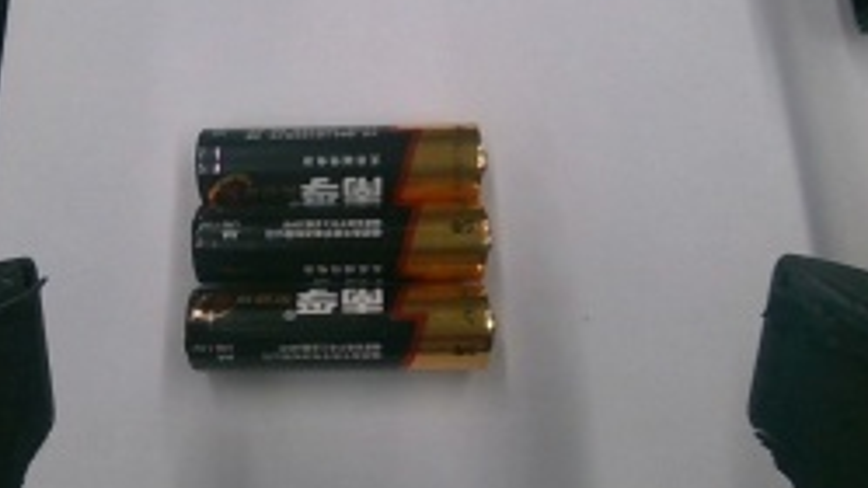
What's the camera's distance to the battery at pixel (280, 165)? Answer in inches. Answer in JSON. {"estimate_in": 5.0}
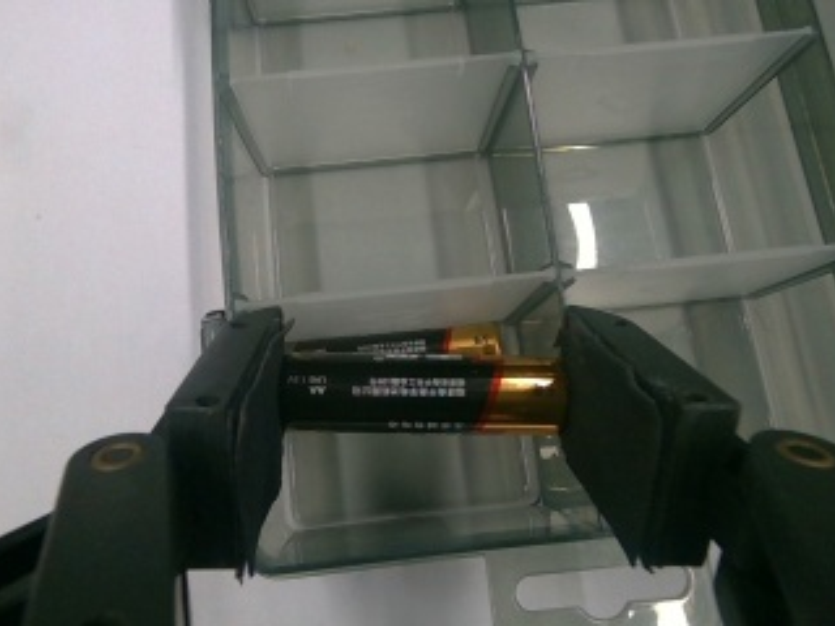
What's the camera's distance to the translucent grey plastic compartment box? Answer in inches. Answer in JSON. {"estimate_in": 5.8}
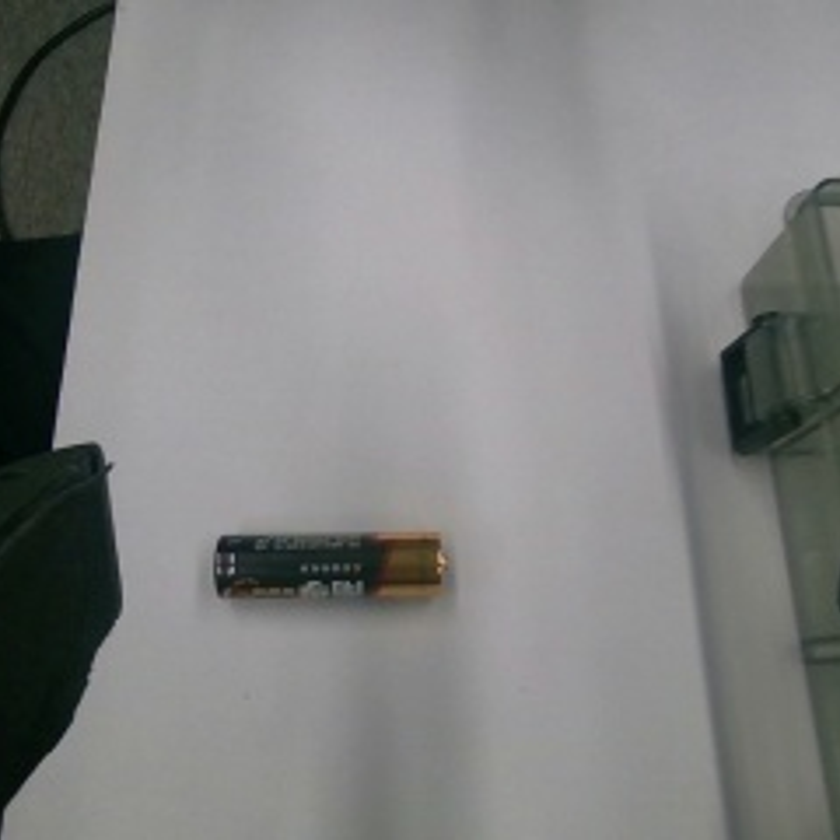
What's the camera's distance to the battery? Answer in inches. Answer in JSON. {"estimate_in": 6.4}
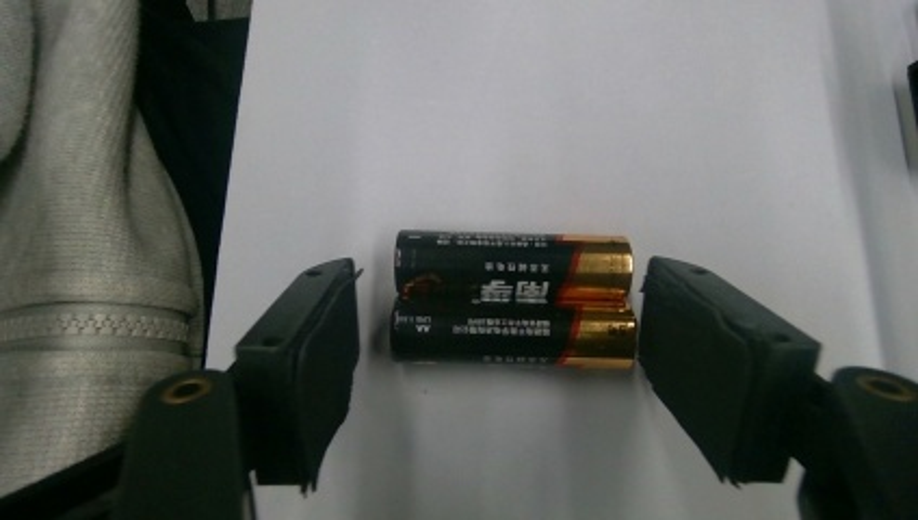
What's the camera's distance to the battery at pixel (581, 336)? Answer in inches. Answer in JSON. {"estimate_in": 3.7}
